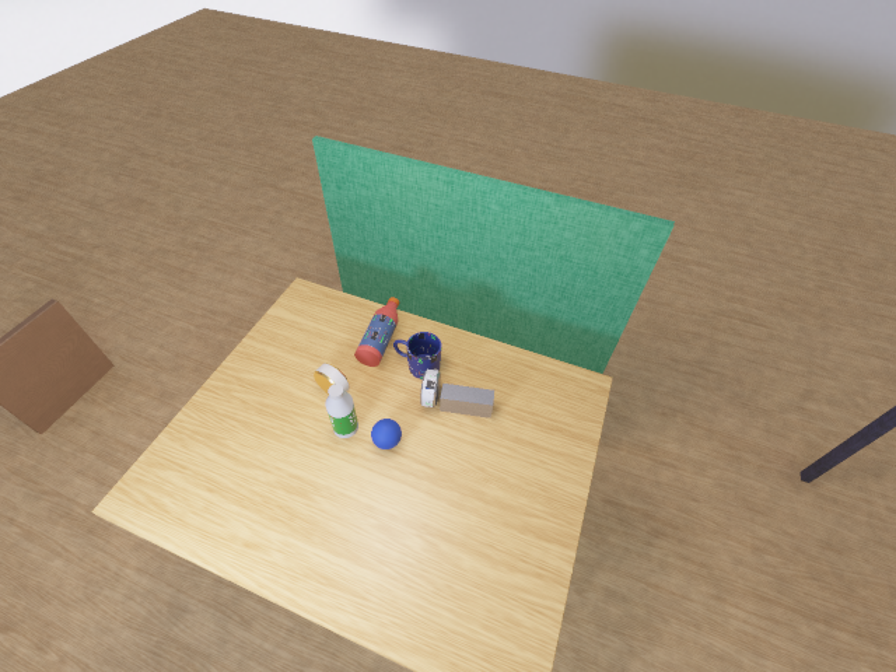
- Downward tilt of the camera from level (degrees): 50
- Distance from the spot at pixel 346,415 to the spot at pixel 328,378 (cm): 11
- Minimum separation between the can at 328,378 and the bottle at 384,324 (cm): 7
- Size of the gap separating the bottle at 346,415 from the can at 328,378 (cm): 3
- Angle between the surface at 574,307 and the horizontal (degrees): 90
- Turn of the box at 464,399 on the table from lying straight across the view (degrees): 8
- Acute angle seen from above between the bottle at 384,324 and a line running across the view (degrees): 75
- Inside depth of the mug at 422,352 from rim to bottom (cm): 8
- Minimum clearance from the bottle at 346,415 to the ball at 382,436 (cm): 4
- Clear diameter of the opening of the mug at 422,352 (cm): 8
